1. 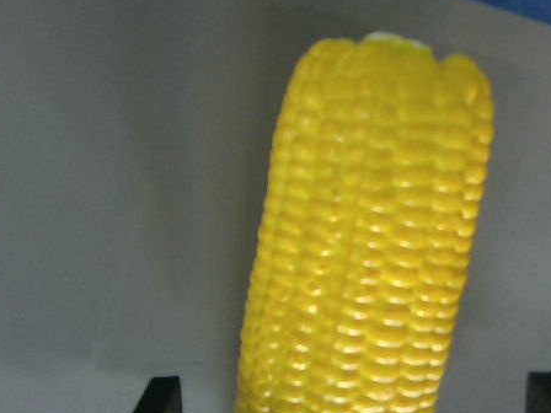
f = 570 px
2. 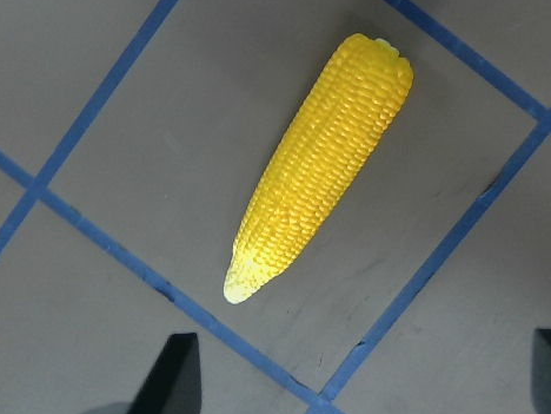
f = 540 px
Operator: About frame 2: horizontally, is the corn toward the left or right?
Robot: Right.
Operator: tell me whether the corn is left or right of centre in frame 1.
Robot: Right.
